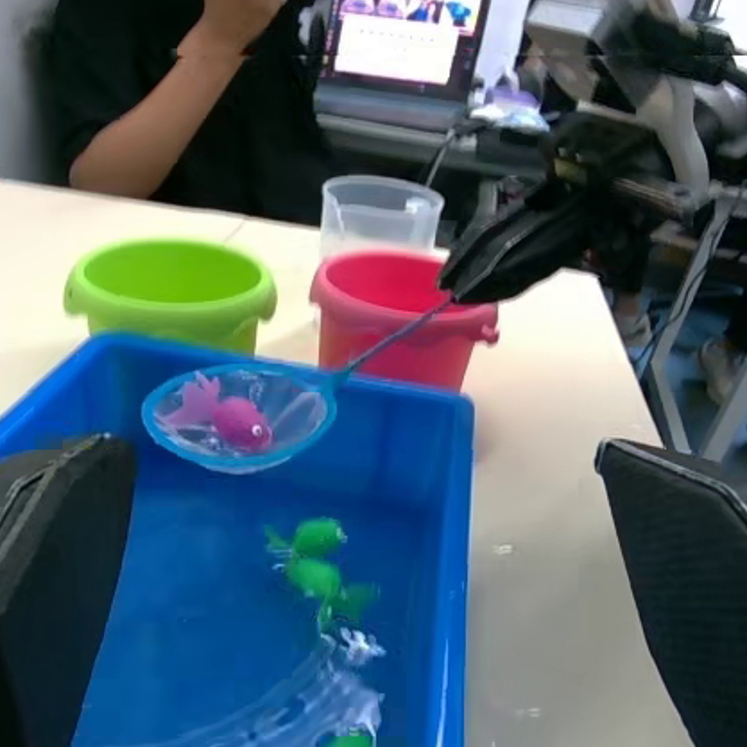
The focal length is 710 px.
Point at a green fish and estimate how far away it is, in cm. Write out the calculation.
Position in the image: (316, 577)
Endpoints: (287, 578), (360, 615)
Apparent span = √((360 - 287)² + (615 - 578)²) = 82 px
Physical span ≈ 3.5 cm
Distance = focal length × physical span / apparent span = 710 × 3.5 / 82 = 30.3 cm
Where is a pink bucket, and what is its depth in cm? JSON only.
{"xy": [382, 287], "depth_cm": 46.8}
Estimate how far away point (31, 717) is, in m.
0.062
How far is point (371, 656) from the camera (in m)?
0.276
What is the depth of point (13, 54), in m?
0.838
